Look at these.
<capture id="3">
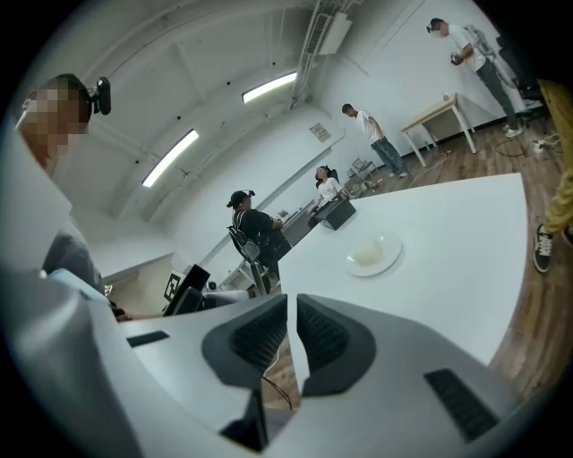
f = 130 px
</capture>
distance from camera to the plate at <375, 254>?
Seen from the camera, the plate at <375, 254> lies at a depth of 0.29 metres.
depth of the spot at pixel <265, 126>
From where the picture was taken, the spot at pixel <265, 126> is about 2.93 metres away.
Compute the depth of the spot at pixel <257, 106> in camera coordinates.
Relative to the camera, the spot at pixel <257, 106> sits at a depth of 2.40 metres.
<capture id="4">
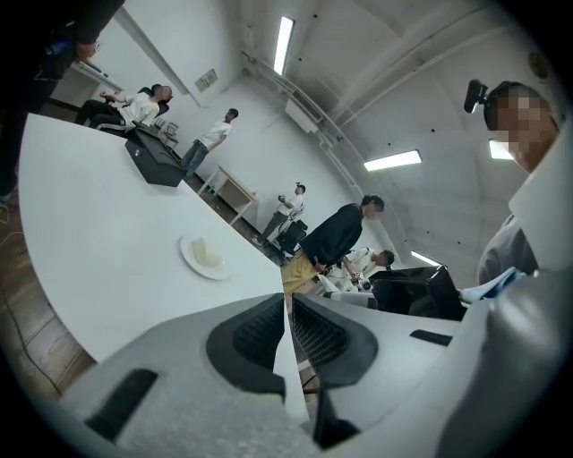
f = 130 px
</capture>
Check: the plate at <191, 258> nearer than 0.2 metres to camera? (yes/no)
No
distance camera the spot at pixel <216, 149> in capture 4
From where the picture was taken, the spot at pixel <216, 149> in capture 4 is about 2.90 metres away.
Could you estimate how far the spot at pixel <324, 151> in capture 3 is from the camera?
The spot at pixel <324, 151> in capture 3 sits 3.22 metres from the camera.
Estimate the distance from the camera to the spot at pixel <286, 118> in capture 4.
Along the camera's viewing axis, the spot at pixel <286, 118> in capture 4 is 2.92 metres out.
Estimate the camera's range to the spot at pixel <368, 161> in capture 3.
The depth of the spot at pixel <368, 161> in capture 3 is 3.45 metres.
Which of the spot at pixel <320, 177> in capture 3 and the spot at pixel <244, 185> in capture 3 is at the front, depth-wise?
The spot at pixel <320, 177> in capture 3 and the spot at pixel <244, 185> in capture 3 differ in depth, and the closer of them is the spot at pixel <320, 177> in capture 3.
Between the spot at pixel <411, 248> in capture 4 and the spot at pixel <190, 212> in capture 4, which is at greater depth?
Measured from the camera, the farther of the spot at pixel <411, 248> in capture 4 and the spot at pixel <190, 212> in capture 4 is the spot at pixel <411, 248> in capture 4.
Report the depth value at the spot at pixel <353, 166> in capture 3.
The range from the camera to the spot at pixel <353, 166> in capture 3 is 3.23 metres.
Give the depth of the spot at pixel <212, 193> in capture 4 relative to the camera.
From the lens, the spot at pixel <212, 193> in capture 4 is about 3.07 metres away.
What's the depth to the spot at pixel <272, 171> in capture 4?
Judging by eye, the spot at pixel <272, 171> in capture 4 is 3.23 metres from the camera.
